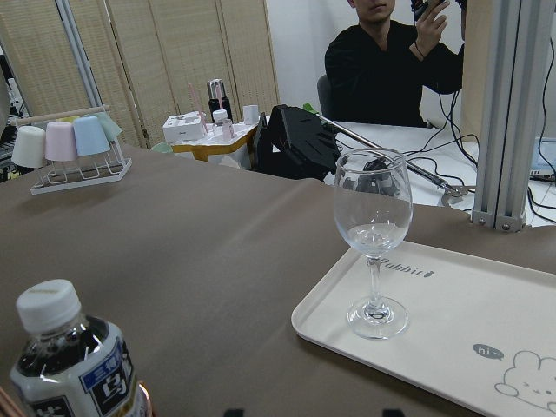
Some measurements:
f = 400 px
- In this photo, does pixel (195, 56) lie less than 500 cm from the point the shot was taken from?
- yep
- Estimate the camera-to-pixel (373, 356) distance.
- Close to 41.6 cm.
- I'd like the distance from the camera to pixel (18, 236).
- Estimated at 80.3 cm.
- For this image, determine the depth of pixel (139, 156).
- It's roughly 116.0 cm from the lens.
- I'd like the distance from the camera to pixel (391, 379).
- About 39.2 cm.
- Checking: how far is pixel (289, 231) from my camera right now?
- Looks like 66.6 cm.
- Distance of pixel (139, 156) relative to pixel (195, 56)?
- Around 120.4 cm, point to point.
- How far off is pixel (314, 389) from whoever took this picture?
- Looks like 39.4 cm.
